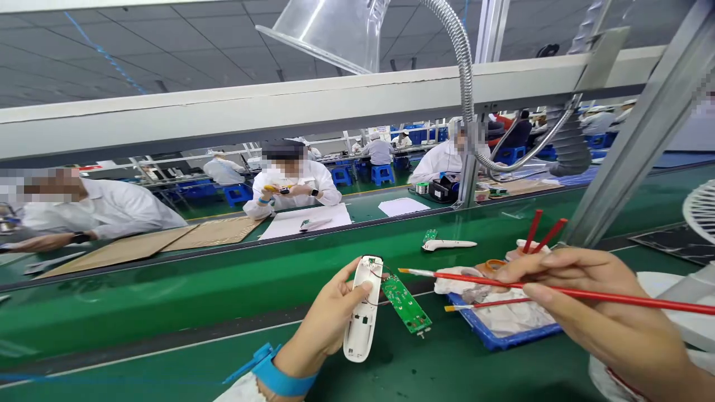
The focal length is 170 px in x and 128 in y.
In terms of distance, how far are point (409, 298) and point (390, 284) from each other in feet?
0.102

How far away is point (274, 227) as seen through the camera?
0.777m

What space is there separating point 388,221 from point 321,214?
1.127 ft

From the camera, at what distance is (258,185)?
0.926 meters

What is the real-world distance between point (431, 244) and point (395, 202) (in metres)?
0.420

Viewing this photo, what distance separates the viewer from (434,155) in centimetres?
110.4

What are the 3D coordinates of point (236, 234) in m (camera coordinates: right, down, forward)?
(-0.534, 0.199, 0.762)

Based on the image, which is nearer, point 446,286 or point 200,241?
point 446,286

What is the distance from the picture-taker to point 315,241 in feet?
2.117

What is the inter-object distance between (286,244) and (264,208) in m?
0.308

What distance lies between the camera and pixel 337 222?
0.739 m

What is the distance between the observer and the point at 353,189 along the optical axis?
18.598ft

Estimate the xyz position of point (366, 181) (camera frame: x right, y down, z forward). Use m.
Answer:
(0.270, -0.789, 5.521)

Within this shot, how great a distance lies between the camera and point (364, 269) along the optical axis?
0.853 ft

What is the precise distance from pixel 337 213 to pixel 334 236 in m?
0.214

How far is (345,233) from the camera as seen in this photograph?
0.664 metres

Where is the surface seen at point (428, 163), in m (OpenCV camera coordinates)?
(0.461, -0.316, 1.138)

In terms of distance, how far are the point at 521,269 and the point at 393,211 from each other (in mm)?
652

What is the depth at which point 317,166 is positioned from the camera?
3.281 feet
